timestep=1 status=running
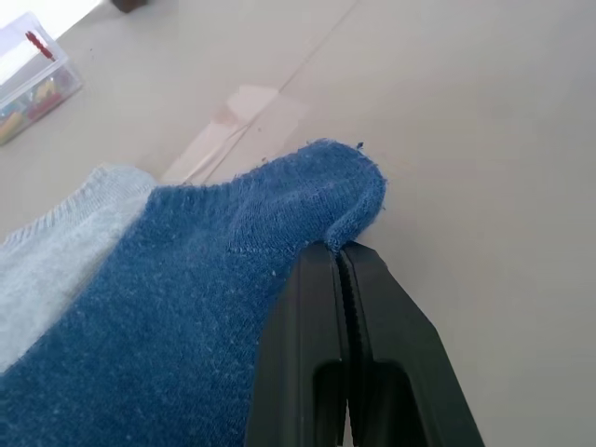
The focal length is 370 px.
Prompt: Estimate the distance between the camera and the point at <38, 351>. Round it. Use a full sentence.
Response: From the viewpoint of this photo, the point at <38, 351> is 11 cm away.

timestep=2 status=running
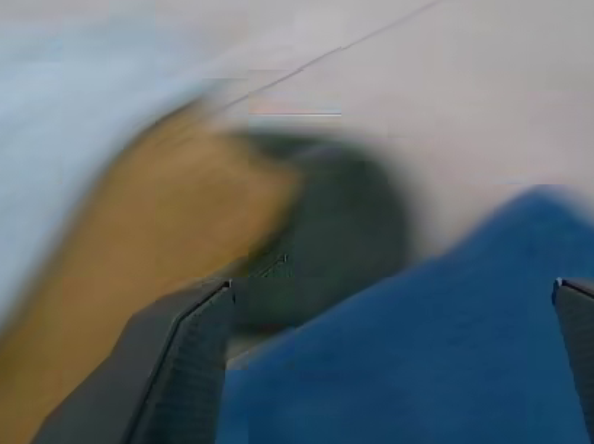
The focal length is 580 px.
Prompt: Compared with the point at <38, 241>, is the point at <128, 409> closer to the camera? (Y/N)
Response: Y

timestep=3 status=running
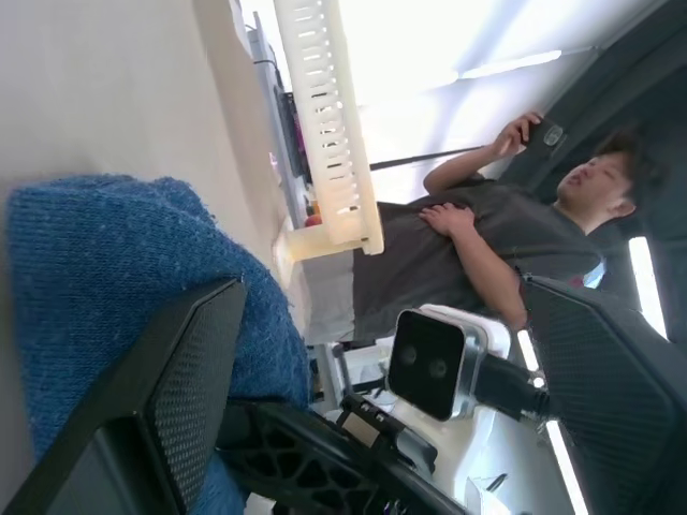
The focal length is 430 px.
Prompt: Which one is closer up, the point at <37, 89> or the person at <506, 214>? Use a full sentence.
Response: Of the point at <37, 89> and the person at <506, 214>, the one in front from the camera's view is the point at <37, 89>.

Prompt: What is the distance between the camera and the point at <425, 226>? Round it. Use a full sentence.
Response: The point at <425, 226> appears at a camera distance of 101 cm.

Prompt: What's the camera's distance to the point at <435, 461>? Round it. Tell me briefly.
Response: The depth of the point at <435, 461> is 17 cm.

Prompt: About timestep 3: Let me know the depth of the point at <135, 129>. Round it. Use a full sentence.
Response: The camera sees the point at <135, 129> at a depth of 16 cm.

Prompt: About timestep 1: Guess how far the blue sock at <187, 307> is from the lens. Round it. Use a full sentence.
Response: Seen from the camera, the blue sock at <187, 307> lies at a depth of 11 cm.

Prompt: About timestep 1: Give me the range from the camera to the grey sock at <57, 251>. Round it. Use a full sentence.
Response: Seen from the camera, the grey sock at <57, 251> lies at a depth of 16 cm.

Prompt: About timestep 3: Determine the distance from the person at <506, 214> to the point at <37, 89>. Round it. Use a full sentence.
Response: As the crow flies, the person at <506, 214> to the point at <37, 89> is 101 cm.

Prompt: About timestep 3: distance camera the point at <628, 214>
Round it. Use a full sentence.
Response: Looking through the camera, the point at <628, 214> is about 102 cm away.

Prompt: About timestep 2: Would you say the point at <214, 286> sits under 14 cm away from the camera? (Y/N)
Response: Y

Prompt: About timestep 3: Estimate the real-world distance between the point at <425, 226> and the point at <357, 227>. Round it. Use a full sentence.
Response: distance from the point at <425, 226> to the point at <357, 227> is roughly 66 cm

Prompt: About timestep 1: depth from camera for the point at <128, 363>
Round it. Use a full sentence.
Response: The distance between the camera and the point at <128, 363> comes out to 10 cm.

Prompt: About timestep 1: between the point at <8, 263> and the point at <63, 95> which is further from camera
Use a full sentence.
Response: Of the point at <8, 263> and the point at <63, 95>, the more distant from the viewpoint is the point at <63, 95>.

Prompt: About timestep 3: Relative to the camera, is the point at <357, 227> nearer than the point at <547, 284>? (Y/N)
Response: N

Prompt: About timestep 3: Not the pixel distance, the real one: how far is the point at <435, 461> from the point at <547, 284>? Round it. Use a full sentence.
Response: The actual distance between the point at <435, 461> and the point at <547, 284> is close to 11 cm.

